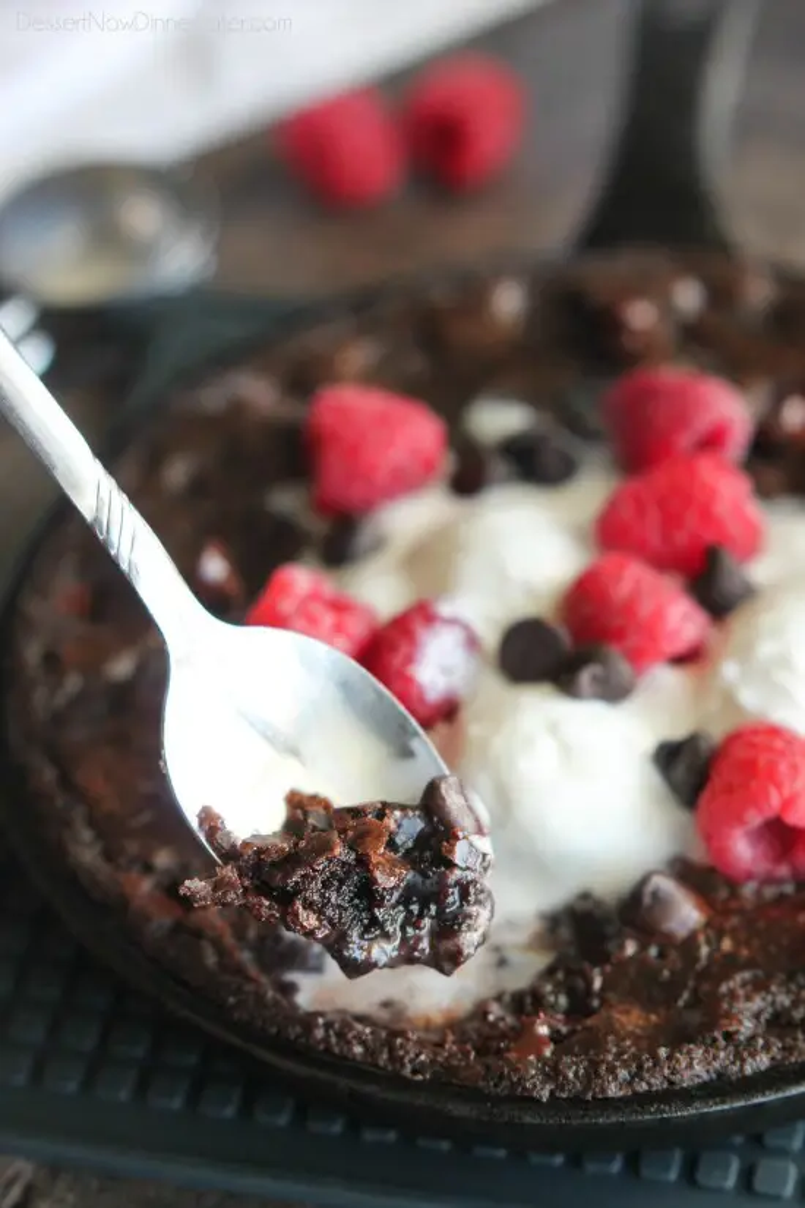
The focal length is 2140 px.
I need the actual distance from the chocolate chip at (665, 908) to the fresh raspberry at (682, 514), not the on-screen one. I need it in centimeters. 6.7 cm
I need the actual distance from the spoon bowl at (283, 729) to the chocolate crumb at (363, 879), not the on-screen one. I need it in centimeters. 2.9 cm
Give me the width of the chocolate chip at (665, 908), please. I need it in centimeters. Probably around 1.1 cm.
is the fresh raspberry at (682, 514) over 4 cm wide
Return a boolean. False
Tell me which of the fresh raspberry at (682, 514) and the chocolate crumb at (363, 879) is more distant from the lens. The more distant is the fresh raspberry.
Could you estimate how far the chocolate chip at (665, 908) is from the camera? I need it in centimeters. About 29.0 cm from the camera.
